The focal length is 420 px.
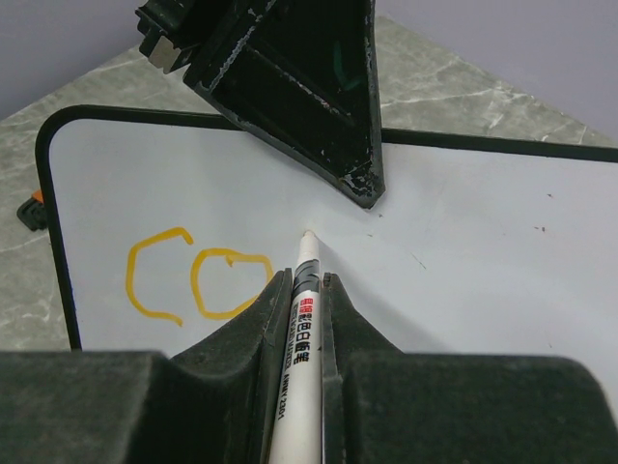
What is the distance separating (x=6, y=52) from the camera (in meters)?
0.498

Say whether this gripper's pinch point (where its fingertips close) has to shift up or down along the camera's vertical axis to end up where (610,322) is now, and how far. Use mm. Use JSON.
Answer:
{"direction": "down", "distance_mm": 25}

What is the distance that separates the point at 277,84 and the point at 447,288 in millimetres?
117

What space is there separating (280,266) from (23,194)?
1.310ft

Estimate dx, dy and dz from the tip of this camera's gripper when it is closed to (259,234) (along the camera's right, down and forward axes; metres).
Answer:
(-0.022, -0.017, 0.039)

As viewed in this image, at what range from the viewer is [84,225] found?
0.193m

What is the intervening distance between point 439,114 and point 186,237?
0.426 m

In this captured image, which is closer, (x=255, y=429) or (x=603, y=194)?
(x=255, y=429)

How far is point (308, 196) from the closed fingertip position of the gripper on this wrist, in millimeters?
46

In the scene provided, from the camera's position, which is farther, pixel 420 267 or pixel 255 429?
pixel 420 267

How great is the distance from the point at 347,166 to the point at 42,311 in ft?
1.187

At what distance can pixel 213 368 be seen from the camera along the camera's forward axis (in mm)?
70

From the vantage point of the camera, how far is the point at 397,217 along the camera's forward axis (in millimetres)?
182

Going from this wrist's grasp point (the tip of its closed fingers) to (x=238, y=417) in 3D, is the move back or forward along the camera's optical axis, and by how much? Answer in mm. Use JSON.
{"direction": "back", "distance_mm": 92}

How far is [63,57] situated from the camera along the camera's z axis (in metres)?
0.542

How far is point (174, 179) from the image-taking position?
0.599 feet

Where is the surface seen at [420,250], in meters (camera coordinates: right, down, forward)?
(0.050, 0.008, 0.187)

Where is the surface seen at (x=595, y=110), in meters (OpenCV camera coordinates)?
(0.354, -0.150, 0.499)

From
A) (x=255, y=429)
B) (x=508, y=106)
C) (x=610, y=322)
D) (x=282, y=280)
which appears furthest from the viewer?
(x=508, y=106)

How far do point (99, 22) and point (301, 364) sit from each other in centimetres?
62.0

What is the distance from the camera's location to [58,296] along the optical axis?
15.81 inches

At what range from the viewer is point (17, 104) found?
0.530 meters

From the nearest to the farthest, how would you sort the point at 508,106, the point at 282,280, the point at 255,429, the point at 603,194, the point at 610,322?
the point at 255,429
the point at 282,280
the point at 603,194
the point at 610,322
the point at 508,106

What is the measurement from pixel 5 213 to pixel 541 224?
498 mm

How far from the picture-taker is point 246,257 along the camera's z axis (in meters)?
0.193

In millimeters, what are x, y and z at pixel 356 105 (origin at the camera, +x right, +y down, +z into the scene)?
(18, -46, 153)

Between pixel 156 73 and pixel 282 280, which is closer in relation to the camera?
pixel 282 280
